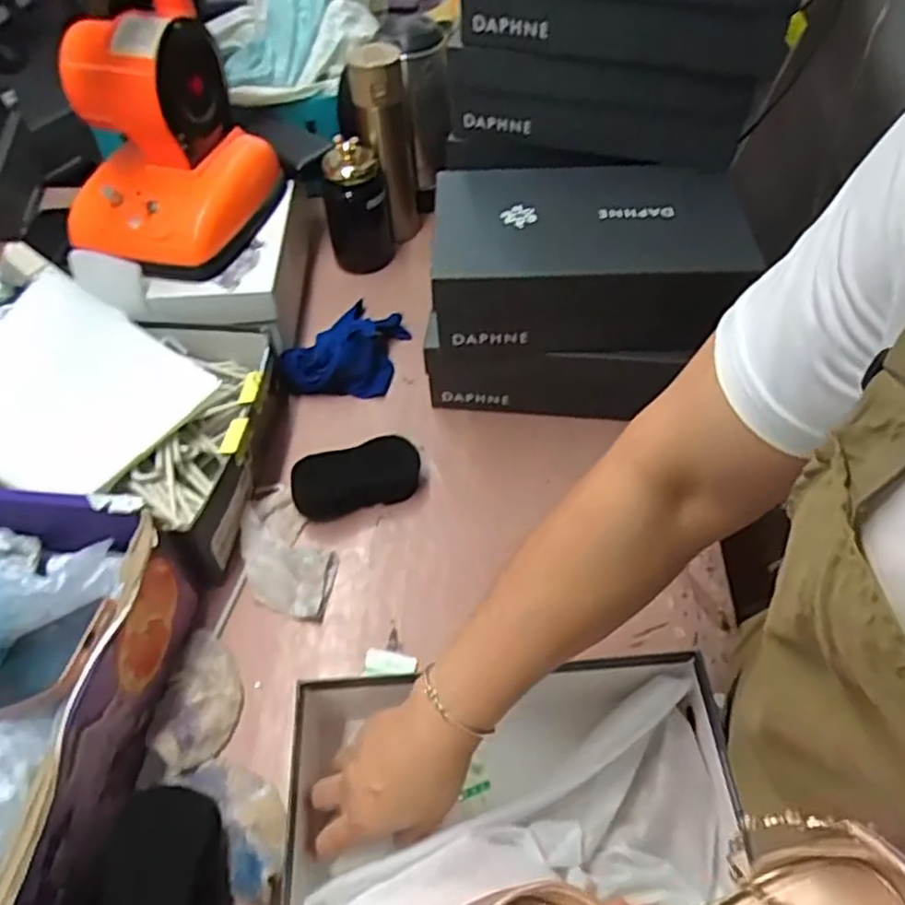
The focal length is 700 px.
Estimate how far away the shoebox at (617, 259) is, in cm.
70.2
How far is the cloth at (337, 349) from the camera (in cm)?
82.3
